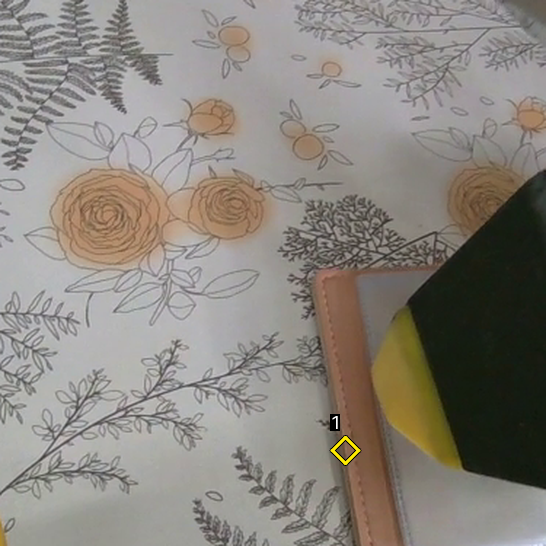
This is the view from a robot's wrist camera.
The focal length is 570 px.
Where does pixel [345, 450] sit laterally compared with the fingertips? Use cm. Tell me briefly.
From here, 2.1 centimeters to the right.
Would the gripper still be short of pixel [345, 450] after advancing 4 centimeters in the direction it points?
Yep.
